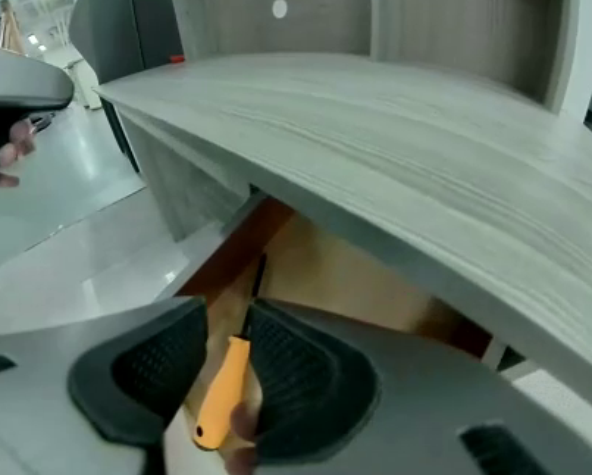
**Question:** nearer the camera? point (215,241) or the open drawer seen at (348,263)
Tell me briefly.
**Answer:** point (215,241)

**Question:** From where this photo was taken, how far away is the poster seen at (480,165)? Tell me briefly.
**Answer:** I can't tell, because I don't see any poster.

**Question:** Point to the counter, then give the depth in cm.
**Answer:** (422,161), 7.8 cm

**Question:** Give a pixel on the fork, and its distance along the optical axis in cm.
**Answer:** I can't see the fork here.

